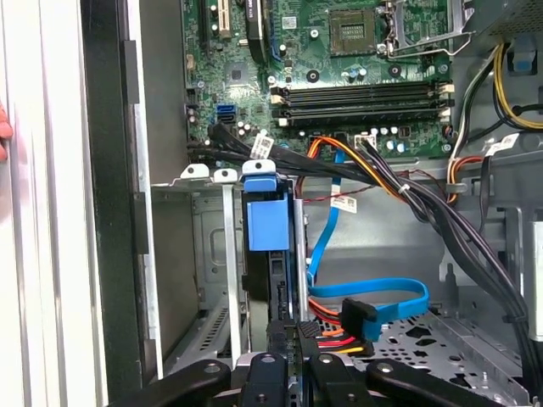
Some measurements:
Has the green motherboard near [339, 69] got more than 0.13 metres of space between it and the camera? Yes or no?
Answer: Yes.
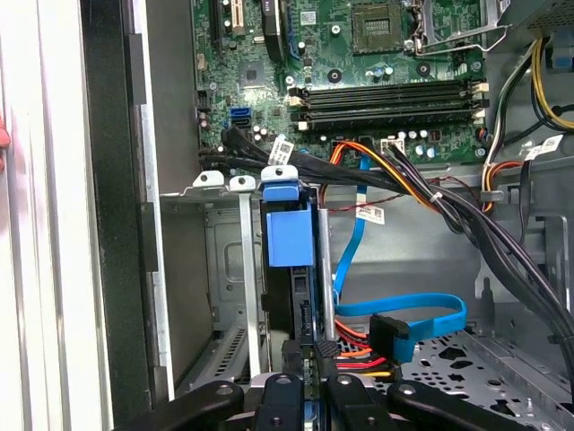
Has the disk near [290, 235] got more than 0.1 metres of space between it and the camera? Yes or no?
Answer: Yes.
